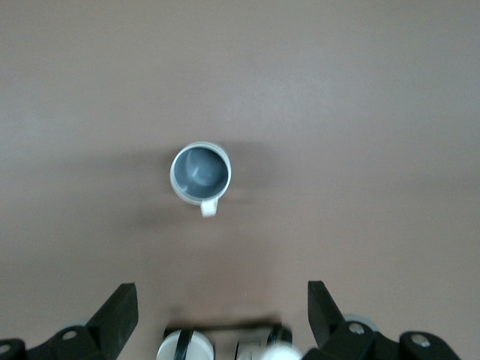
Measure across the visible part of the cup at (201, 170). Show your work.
Actual size ≈ 10.3 cm
Edge pixels: (187, 202), (214, 144)
Apparent size = sqrt((214 - 187)^2 + (202 - 144)^2) = 64 px
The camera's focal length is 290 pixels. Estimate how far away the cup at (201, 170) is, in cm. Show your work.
Distance from the camera = focal length * actual size / apparent size = 290 * 10.3 / 64 = 46.7 cm
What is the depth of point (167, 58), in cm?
46.0
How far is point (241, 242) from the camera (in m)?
0.518
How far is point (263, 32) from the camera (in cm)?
45.4
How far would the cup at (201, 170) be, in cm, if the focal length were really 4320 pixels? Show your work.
Distance from the camera = focal length * actual size / apparent size = 4320 * 10.3 / 64 = 695.2 cm
